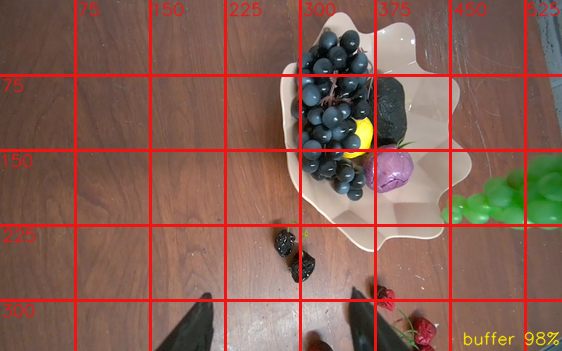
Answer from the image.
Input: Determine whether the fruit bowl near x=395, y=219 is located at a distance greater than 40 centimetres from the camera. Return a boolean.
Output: False
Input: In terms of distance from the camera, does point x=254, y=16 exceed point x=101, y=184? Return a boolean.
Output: True
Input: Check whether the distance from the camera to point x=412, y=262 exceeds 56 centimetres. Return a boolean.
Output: False
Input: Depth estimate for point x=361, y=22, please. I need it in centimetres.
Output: 33.3
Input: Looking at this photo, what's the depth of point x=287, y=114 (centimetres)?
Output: 22.2
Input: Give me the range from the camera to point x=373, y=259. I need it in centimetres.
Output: 28.8
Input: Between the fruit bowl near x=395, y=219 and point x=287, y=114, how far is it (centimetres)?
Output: 17.2
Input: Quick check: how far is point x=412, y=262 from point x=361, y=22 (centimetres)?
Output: 34.8
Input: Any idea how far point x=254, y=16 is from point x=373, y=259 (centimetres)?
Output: 34.4
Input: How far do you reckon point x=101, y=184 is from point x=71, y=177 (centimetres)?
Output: 2.7
